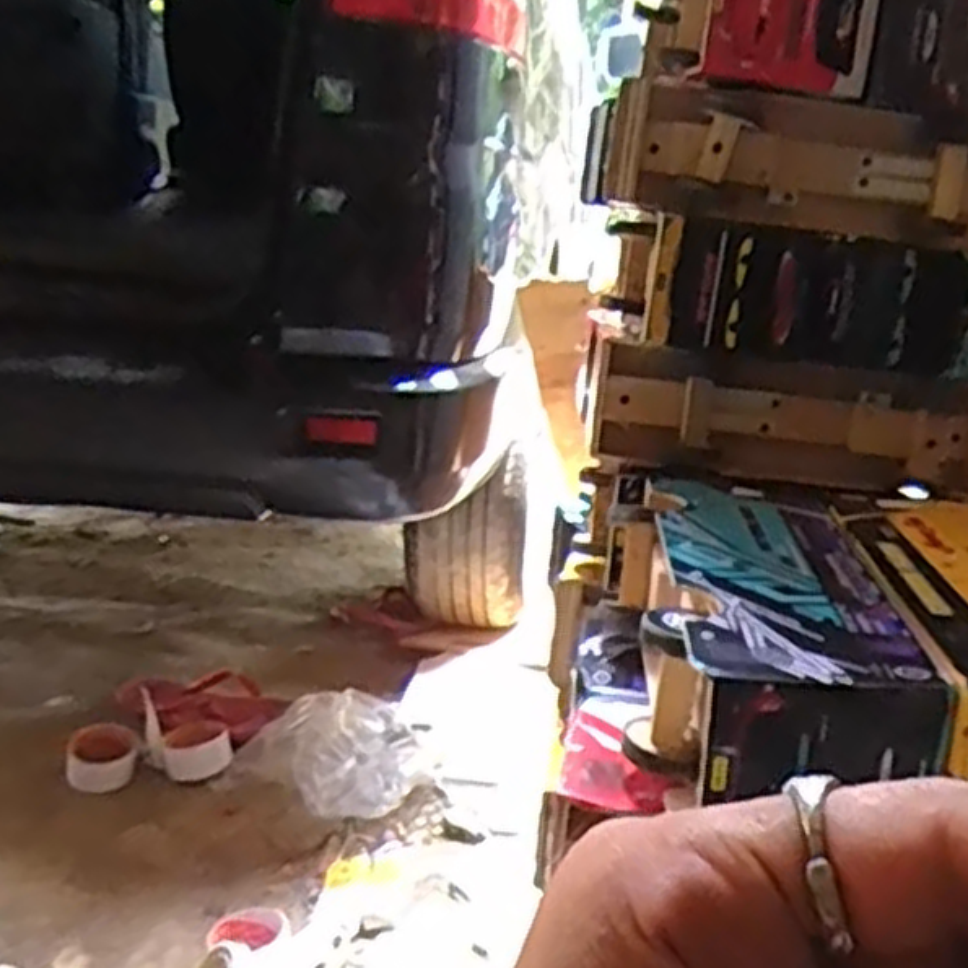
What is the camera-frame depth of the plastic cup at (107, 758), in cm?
142.9
